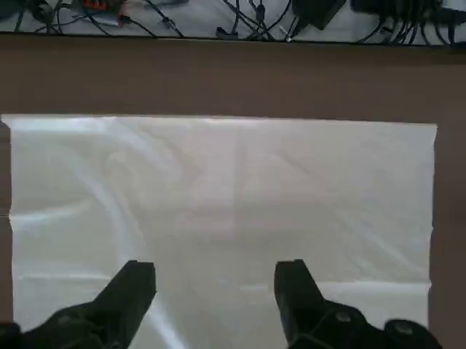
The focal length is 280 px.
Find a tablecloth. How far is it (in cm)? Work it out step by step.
Position in the image: (219, 211)
Endpoints: (13, 231), (430, 235)
Apparent size = √((430 − 13)² + (235 − 231)²) = 417 px
Physical size ≈ 90.6 cm
Depth = focal length × physical size ÷ apparent size = 280 × 90.6 ÷ 417 = 60.8 cm
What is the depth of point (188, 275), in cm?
60.0
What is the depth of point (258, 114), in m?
0.607
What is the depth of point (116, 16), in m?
0.570
